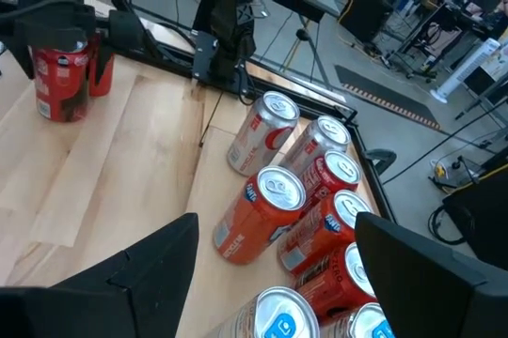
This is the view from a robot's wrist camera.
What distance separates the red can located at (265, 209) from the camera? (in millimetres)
290 mm.
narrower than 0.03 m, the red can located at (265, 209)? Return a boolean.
false
